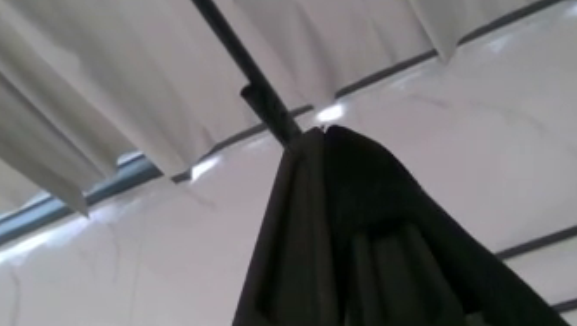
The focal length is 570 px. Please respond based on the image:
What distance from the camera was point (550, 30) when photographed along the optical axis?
1559mm

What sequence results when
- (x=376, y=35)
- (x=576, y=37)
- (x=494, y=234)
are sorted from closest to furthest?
(x=494, y=234) → (x=576, y=37) → (x=376, y=35)

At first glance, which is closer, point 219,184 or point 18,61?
point 18,61

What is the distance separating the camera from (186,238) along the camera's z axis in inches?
68.61

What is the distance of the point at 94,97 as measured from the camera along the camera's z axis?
64.56 inches

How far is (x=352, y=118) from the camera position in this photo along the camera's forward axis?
1.679 metres

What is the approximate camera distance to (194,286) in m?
1.614

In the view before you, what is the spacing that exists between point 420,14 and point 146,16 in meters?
0.767

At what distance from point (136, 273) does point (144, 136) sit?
43.5 centimetres

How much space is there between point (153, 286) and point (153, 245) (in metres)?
0.156

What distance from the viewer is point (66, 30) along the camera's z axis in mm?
1541

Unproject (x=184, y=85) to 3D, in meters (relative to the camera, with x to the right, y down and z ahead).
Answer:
(-0.324, -0.239, 1.757)

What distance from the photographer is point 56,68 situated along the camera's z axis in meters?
1.550

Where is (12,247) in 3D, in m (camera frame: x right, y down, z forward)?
(-1.070, 0.330, 2.150)

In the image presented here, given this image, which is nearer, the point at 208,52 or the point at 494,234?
the point at 494,234

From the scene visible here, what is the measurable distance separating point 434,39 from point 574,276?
766mm

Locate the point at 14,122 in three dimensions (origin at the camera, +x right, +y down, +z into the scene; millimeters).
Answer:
(-876, -129, 1775)

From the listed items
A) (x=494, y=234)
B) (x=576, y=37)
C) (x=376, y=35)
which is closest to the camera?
(x=494, y=234)

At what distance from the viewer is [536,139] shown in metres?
1.373

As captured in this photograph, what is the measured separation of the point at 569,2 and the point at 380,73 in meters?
0.559

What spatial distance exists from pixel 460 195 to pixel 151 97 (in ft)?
3.188

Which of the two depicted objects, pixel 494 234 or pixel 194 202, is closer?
pixel 494 234

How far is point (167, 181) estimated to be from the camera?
76.46 inches
